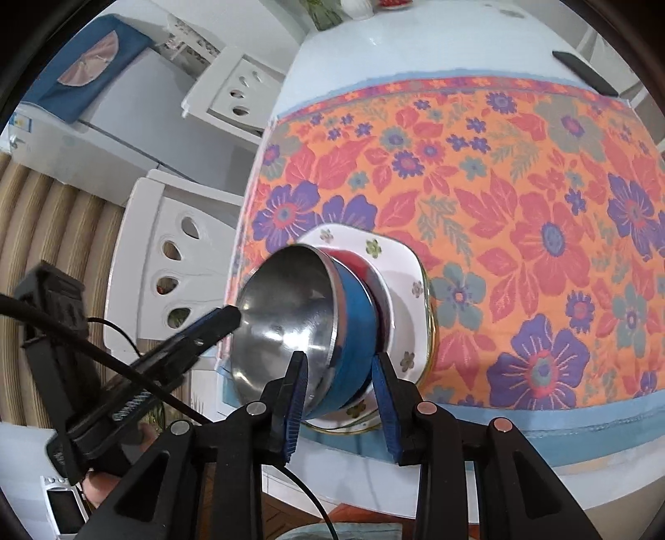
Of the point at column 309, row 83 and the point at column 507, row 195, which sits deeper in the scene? point at column 309, row 83
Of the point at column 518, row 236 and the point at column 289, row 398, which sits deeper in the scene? point at column 518, row 236
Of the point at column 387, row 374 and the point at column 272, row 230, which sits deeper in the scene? point at column 272, row 230
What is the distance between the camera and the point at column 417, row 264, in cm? 20.6
